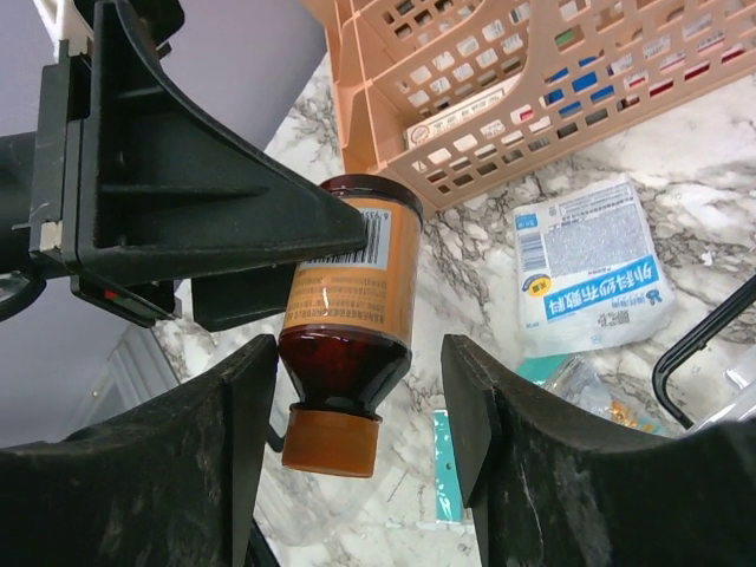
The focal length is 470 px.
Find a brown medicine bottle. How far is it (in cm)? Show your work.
Position in the image: (345, 351)
Edges: (335, 474), (358, 175)
Apparent span = √((358 − 335)² + (474 − 175)²) = 300 px
Actual span ≈ 9.6 cm
Distance from the camera = focal length × actual span / apparent span = 470 × 9.6 / 300 = 15.0 cm
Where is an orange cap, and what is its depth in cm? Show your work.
Position in the image: (334, 443)
Edges: (286, 436), (375, 448)
Apparent span = √((375 − 286)² + (448 − 436)²) = 90 px
Actual span ≈ 2.7 cm
Distance from the camera = focal length × actual span / apparent span = 470 × 2.7 / 90 = 14.1 cm
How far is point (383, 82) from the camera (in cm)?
36.3
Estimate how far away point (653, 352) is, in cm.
28.8
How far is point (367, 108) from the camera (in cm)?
35.5
